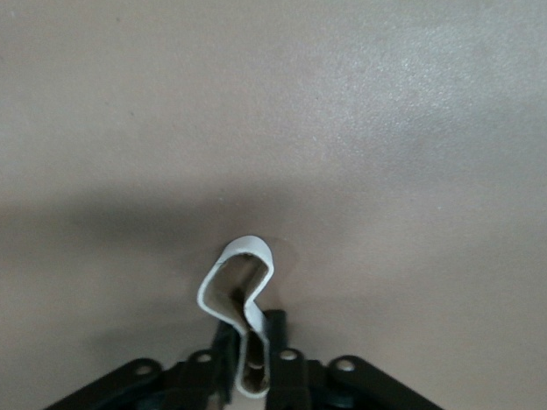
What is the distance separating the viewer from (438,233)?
0.479ft

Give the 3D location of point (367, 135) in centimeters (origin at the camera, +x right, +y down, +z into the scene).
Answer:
(3.9, -2.9, 14.1)

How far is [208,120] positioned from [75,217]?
7.4 centimetres

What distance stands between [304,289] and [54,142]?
0.13 meters

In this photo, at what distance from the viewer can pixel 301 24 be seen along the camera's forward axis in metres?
0.14

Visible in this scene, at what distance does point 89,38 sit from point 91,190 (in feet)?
0.21

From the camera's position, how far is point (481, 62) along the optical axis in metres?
0.14

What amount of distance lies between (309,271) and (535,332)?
107 millimetres

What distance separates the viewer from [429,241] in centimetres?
14.7

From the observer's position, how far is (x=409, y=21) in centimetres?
13.4

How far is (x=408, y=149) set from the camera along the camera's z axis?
14.1 centimetres

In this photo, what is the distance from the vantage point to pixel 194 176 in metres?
0.15

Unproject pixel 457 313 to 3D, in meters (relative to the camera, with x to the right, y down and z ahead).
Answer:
(0.083, 0.049, 0.151)

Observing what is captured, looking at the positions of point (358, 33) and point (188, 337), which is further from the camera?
point (188, 337)

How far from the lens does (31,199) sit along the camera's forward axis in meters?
0.15

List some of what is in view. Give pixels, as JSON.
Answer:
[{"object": "band", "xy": [239, 293]}]
